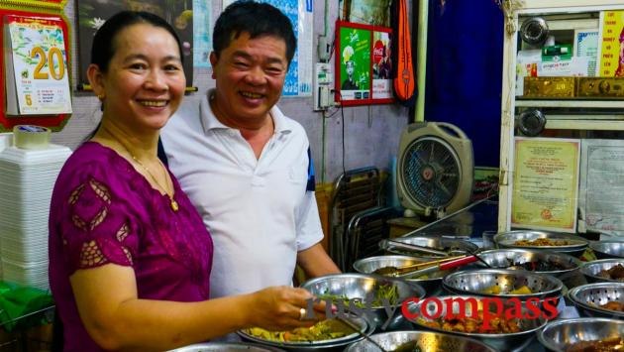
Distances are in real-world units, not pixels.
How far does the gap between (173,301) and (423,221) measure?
11.2 ft

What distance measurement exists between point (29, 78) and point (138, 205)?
4.44 ft

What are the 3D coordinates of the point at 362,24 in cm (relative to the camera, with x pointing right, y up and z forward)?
(39, 117, 484)

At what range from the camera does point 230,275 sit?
1827mm

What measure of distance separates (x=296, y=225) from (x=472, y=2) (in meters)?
3.83

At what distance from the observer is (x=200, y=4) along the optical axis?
3328 millimetres

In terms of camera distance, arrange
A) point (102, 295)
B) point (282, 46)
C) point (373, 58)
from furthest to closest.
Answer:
point (373, 58)
point (282, 46)
point (102, 295)

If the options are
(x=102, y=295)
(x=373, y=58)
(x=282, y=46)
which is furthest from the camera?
(x=373, y=58)

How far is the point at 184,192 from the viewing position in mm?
1776

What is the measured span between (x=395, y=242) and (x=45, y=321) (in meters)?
1.40

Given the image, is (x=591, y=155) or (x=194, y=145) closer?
(x=194, y=145)

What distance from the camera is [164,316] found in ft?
4.20

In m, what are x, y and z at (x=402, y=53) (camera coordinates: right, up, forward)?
(0.77, 1.04, 5.29)

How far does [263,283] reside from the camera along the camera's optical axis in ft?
6.18

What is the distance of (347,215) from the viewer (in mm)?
4773

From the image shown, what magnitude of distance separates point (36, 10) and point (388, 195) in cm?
351

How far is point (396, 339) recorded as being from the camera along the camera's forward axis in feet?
5.29

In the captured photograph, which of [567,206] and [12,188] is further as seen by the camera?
[567,206]

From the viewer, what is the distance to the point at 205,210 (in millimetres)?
1824

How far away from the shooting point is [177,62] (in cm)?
148

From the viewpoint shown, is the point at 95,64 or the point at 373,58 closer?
the point at 95,64

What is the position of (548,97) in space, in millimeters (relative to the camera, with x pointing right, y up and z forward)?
(1267, 420, 3352)

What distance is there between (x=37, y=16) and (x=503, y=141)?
242cm
